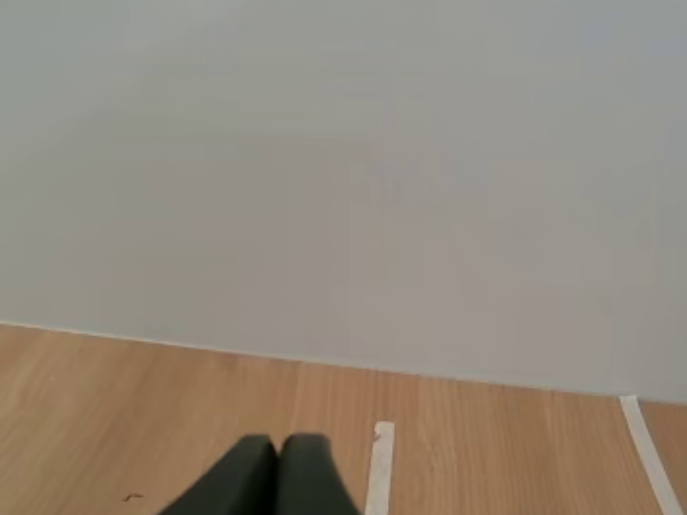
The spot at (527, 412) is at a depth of 19 in.
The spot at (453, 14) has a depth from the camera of 16 in.
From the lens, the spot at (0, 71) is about 18 in away.
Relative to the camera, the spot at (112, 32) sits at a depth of 17 in.
